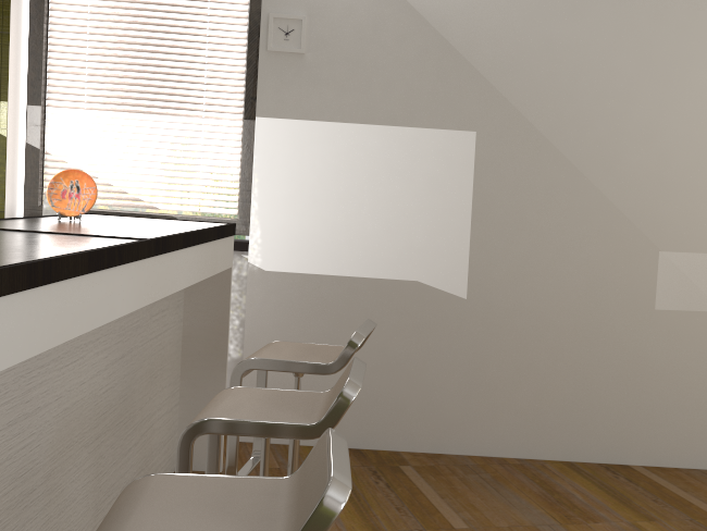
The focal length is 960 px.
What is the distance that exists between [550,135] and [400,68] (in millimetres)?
819

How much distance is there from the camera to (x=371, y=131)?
190 inches

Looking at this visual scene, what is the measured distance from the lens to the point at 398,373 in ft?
16.1

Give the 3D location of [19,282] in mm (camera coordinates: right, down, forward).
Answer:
(-636, 33, 1900)

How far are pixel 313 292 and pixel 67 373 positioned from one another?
6.98 feet

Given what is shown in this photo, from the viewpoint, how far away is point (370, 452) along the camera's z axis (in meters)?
4.90

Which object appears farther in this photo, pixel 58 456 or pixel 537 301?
pixel 537 301

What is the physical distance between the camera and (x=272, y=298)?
4906mm

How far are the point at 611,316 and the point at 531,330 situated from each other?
42 cm

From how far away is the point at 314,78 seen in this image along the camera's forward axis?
15.8 ft

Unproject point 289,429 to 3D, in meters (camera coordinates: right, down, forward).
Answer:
(-0.15, 0.40, 2.38)

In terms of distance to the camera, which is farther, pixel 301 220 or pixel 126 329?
pixel 301 220

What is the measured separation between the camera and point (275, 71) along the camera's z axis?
190 inches

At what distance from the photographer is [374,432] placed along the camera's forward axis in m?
4.94

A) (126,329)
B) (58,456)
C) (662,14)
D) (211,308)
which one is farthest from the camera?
(662,14)

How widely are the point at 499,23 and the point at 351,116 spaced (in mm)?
864

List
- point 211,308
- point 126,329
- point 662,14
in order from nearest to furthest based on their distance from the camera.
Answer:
point 126,329 < point 211,308 < point 662,14

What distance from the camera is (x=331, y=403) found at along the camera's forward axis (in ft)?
7.95

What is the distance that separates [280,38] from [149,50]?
0.78 metres

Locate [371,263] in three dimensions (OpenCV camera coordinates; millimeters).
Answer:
(92, -8, 4870)

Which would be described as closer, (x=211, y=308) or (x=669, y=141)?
(x=211, y=308)

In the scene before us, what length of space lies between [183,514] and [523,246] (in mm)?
3382

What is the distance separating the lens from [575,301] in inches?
191
